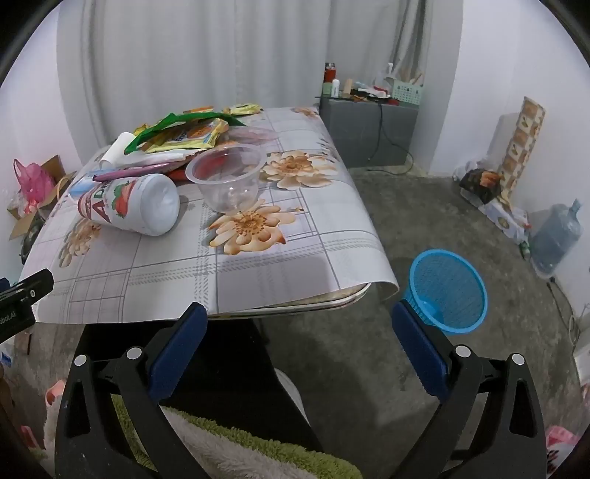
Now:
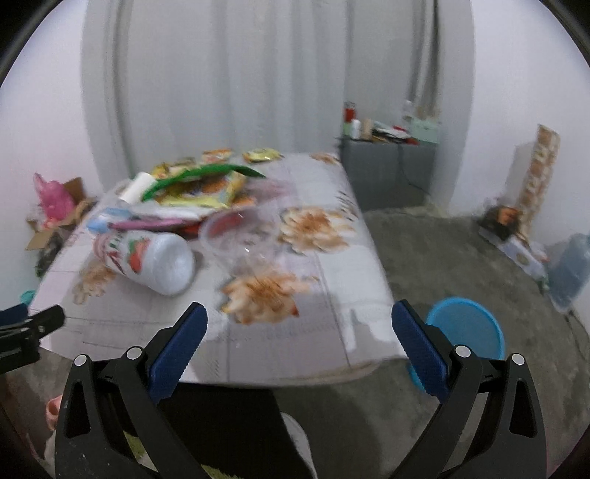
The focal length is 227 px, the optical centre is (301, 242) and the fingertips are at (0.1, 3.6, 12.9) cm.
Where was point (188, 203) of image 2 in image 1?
[174, 147]
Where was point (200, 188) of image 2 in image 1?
[185, 134]
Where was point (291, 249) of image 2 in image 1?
[275, 185]
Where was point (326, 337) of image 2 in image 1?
[314, 263]
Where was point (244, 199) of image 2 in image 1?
[228, 142]
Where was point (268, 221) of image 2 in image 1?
[251, 163]
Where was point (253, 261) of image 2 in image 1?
[238, 197]
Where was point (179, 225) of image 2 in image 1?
[164, 167]
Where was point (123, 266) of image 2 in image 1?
[109, 214]
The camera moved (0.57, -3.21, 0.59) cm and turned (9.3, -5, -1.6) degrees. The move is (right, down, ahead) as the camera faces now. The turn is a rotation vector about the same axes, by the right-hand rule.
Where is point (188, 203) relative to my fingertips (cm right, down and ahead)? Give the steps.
Same point in image 1: (174, 147)
Lens distortion: too large to triangulate
Estimated depth ~ 24.6 cm
Right of the camera ~ -13.5 cm
Down from the camera ~ -4.7 cm
Offset = (right, down, depth) - fingertips = (-13.5, -4.7, 24.6) - (0.1, 3.6, 12.9) = (-13.6, -8.3, 11.7) cm
Would closing now pinch that exact spot? no
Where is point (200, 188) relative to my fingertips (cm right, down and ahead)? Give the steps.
Same point in image 1: (185, 134)
Lens distortion: too large to triangulate
Estimated depth ~ 28.0 cm
Right of the camera ~ -13.6 cm
Down from the camera ~ -7.4 cm
Offset = (right, down, depth) - fingertips = (-13.6, -7.4, 28.0) - (0.1, 3.6, 12.9) = (-13.7, -11.0, 15.1) cm
Would closing now pinch that exact spot? no
